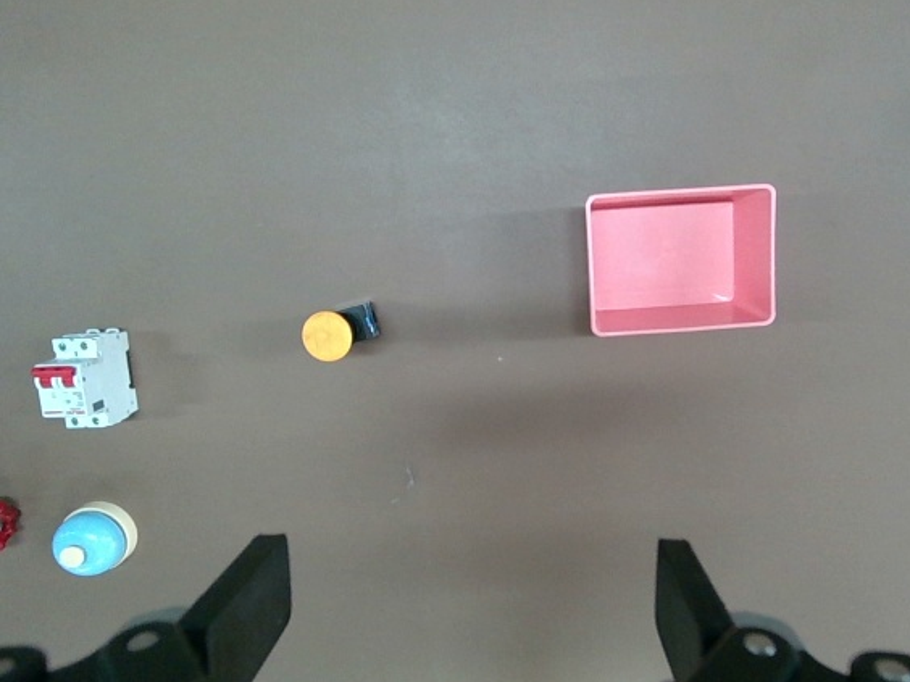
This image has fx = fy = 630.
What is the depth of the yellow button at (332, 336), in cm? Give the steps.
Actual size ≈ 3.8 cm
Endpoints: (302, 336), (352, 336)
Apparent size = 352 − 302 = 50 px
Depth = focal length × actual size / apparent size = 630 × 3.8 / 50 = 47.9 cm
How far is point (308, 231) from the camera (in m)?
0.54
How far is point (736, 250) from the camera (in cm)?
53.9
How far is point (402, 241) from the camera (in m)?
0.54
